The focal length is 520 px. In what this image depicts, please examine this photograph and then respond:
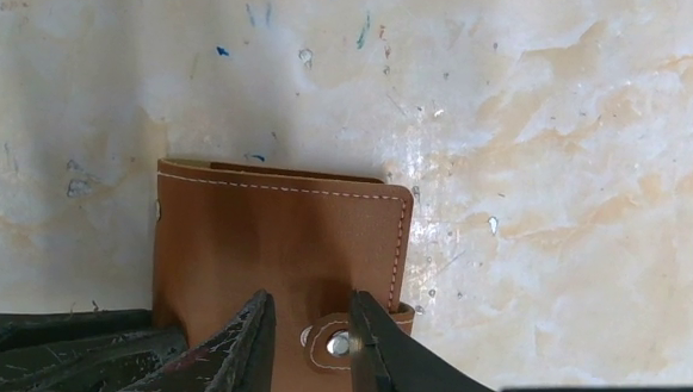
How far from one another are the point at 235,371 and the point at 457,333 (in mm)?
118

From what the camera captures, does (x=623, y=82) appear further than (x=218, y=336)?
Yes

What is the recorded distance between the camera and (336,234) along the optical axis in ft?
0.54

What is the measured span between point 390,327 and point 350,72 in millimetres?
88

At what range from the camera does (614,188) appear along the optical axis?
18.4 cm

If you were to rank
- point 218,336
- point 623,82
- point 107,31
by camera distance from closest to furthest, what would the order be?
point 218,336 < point 107,31 < point 623,82

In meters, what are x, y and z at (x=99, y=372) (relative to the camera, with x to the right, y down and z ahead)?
(-0.063, 0.045, 0.127)

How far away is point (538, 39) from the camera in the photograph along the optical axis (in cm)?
17.2

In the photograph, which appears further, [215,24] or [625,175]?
[625,175]

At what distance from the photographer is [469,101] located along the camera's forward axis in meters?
0.17

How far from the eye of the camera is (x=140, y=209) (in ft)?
0.55

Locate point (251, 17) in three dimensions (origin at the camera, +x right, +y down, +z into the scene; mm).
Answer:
(-29, -55, 160)

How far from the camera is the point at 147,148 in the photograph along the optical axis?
16.4 centimetres

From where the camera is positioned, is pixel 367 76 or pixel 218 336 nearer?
pixel 218 336

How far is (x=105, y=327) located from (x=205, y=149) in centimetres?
6.2

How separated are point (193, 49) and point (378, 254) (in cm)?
8.6

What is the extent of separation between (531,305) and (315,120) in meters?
0.10

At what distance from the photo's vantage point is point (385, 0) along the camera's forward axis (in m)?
0.16

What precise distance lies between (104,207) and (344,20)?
98 mm

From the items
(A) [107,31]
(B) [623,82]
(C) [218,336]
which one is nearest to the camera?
(C) [218,336]

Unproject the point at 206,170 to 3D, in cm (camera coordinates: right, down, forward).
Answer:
(-4.3, -0.7, 15.6)

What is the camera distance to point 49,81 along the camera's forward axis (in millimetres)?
157

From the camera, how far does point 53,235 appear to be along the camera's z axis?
165 millimetres
